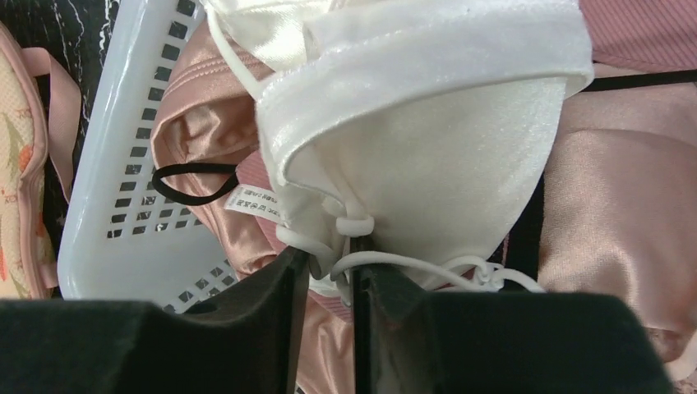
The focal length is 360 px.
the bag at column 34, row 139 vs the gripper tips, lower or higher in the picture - Higher.
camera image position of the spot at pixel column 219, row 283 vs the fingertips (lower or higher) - Lower.
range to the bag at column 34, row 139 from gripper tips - 282 mm.
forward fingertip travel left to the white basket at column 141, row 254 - 31 mm.
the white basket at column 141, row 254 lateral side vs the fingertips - Left.
